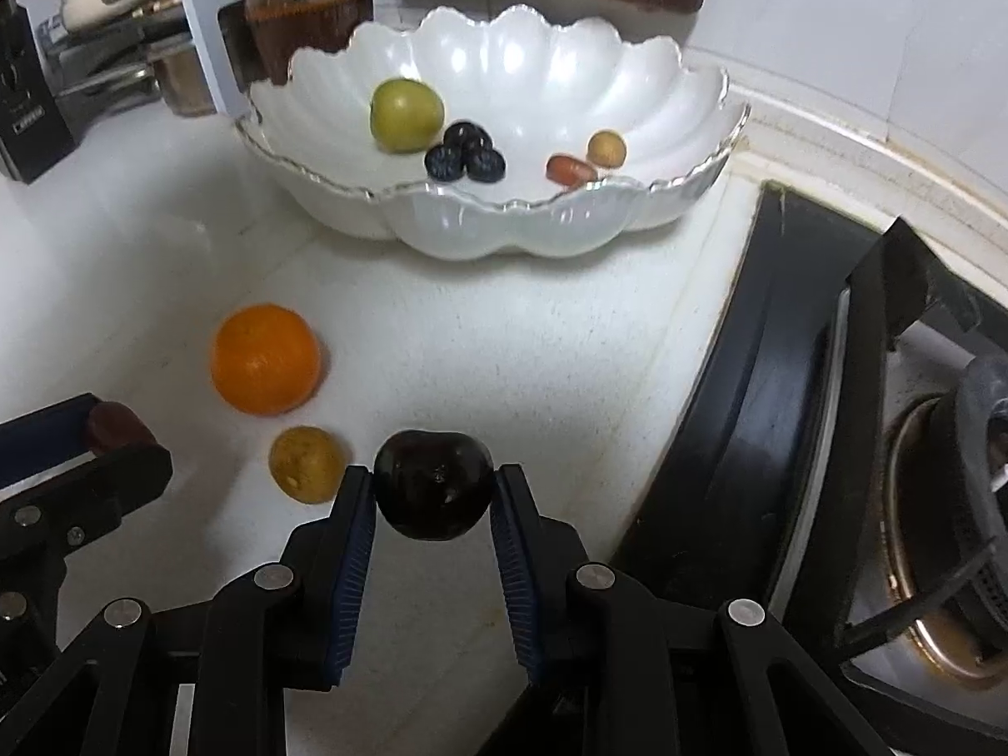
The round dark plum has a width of 28 millimetres.
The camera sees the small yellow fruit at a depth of 162 millimetres.
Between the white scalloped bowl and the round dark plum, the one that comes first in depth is the round dark plum.
